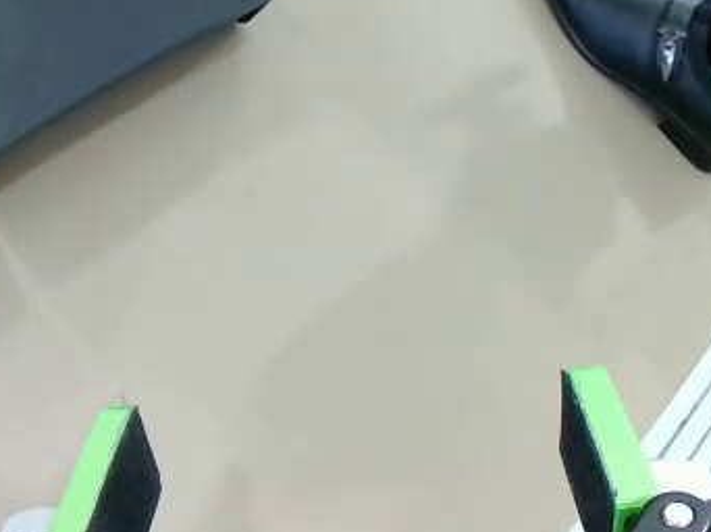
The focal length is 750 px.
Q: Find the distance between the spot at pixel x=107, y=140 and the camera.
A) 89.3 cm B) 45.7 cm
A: B) 45.7 cm
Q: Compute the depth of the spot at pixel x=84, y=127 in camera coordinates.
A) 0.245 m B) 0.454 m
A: B) 0.454 m
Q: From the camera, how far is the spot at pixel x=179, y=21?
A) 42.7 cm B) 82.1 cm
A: A) 42.7 cm
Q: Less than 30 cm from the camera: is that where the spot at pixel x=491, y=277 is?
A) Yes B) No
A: B) No
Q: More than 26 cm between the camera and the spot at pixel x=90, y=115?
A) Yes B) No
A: A) Yes
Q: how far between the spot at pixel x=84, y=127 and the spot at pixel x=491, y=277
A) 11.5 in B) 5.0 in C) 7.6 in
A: A) 11.5 in
